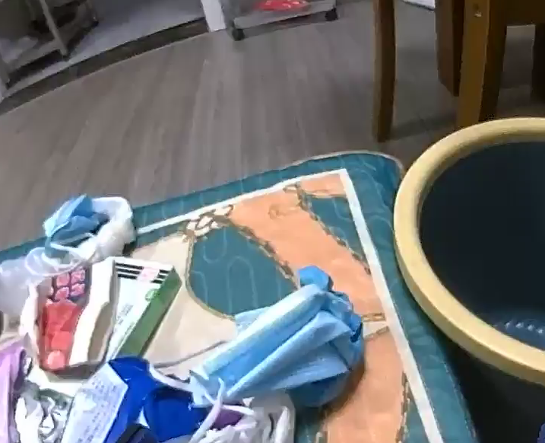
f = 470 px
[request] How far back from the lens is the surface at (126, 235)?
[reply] The camera is 40.1 cm from the surface at (126, 235).
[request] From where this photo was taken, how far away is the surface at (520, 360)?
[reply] The camera is 21.4 cm from the surface at (520, 360).
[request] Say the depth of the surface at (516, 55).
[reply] Somewhere near 101.4 cm.
